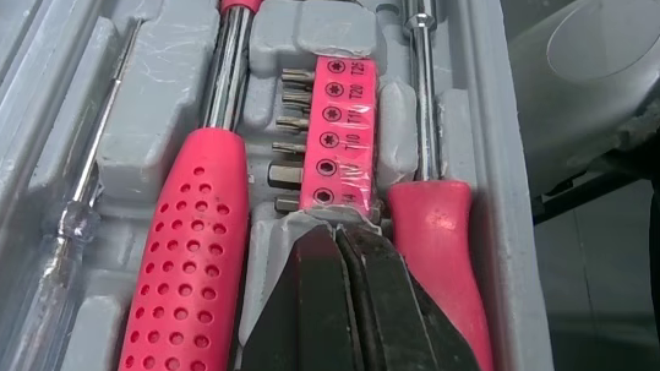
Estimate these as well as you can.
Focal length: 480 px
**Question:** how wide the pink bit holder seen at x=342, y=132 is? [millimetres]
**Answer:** 16 millimetres.

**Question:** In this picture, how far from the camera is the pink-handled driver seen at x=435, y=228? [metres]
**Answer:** 0.10 metres.

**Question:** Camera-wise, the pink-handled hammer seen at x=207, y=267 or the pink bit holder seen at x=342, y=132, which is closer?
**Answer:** The pink-handled hammer.

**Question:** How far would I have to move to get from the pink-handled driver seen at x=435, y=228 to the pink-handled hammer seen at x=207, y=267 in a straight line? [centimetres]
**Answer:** 5 centimetres.

